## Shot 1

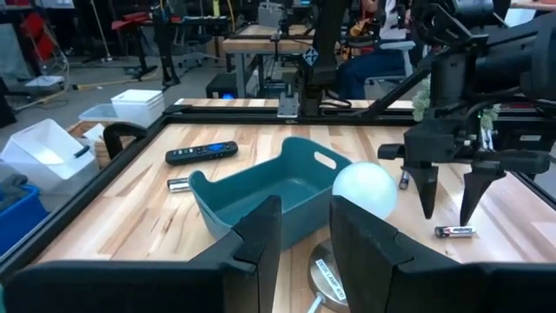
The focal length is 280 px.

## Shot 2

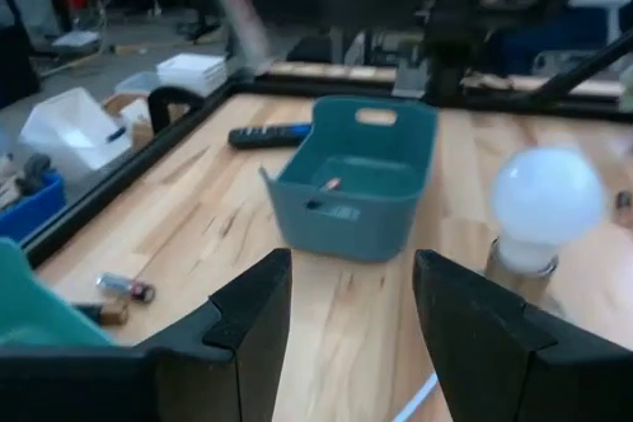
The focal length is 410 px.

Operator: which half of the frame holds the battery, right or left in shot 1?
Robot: right
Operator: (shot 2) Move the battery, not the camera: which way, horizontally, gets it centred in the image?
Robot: right
